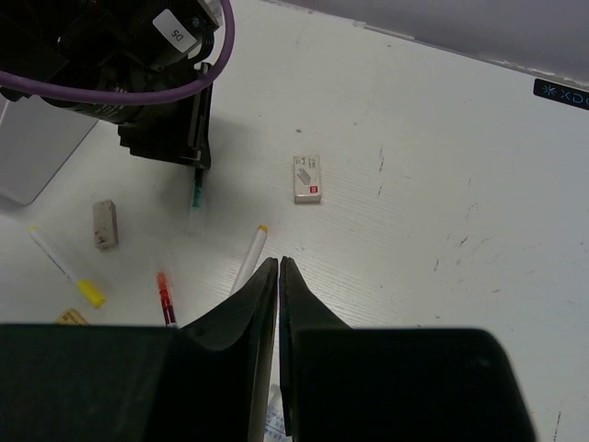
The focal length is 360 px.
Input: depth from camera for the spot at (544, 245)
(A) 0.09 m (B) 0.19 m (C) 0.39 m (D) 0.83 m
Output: C
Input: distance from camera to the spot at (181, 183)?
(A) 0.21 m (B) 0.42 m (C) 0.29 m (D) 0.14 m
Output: B
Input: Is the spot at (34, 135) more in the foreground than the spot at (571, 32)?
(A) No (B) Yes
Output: B
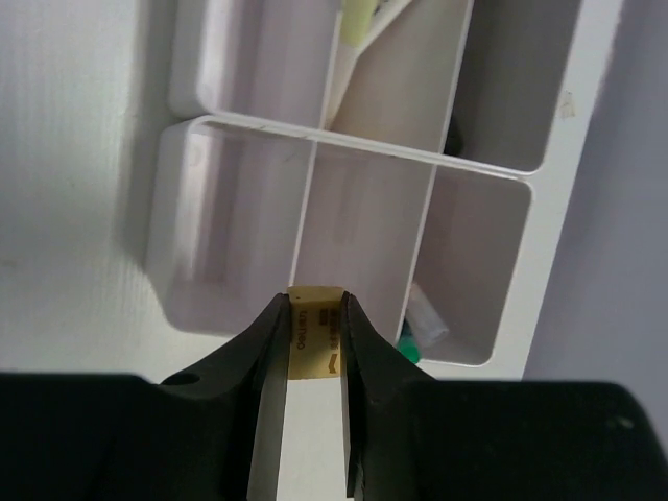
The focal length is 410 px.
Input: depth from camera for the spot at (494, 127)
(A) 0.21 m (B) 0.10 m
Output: A
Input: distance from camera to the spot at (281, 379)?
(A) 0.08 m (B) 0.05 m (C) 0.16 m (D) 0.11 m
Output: A
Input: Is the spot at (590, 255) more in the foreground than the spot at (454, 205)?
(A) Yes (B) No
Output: B
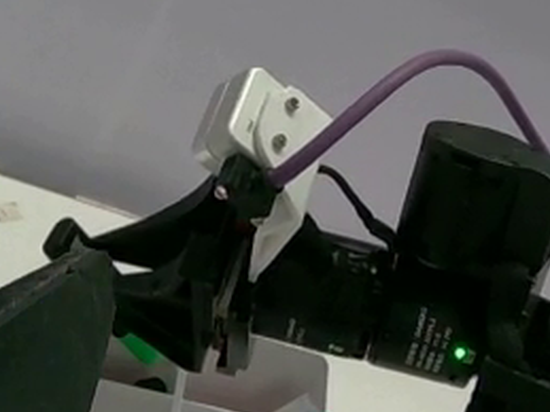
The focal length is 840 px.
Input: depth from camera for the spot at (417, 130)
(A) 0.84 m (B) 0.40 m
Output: A
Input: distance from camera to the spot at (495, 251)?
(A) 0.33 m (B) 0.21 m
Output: A
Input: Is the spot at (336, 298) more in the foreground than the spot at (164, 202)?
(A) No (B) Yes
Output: B
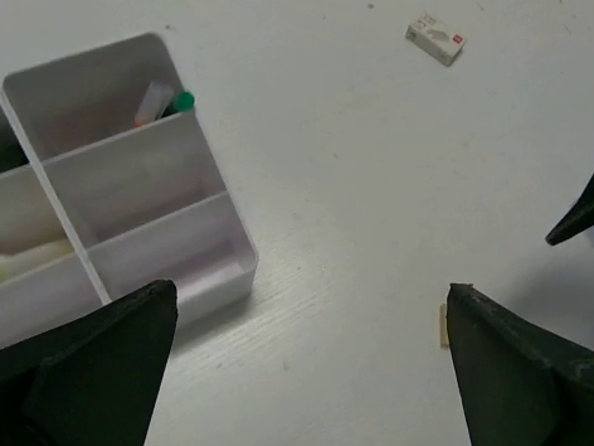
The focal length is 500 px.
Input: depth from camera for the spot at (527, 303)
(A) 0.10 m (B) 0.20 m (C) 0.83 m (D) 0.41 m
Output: D
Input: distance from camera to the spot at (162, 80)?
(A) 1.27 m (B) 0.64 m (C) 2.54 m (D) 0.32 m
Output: D
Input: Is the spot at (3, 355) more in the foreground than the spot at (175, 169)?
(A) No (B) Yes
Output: B
